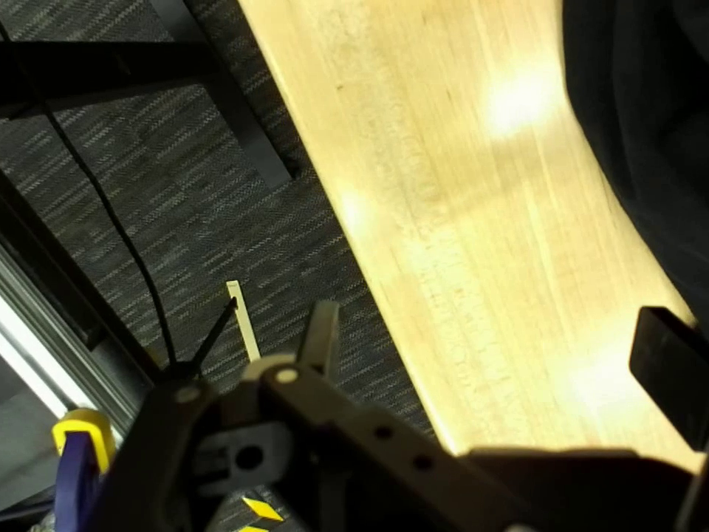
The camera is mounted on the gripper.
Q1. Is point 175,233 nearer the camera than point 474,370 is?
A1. nope

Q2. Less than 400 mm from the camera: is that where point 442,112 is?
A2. yep

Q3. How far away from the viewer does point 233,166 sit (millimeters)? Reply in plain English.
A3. 1261 mm or so.

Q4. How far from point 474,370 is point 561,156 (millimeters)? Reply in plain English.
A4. About 121 mm, straight-line.

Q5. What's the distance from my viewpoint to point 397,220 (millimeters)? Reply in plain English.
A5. The depth is 262 mm.

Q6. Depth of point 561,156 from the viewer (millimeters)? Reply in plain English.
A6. 243 mm or so.

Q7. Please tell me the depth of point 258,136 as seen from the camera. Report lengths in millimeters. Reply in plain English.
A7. Close to 1191 mm.

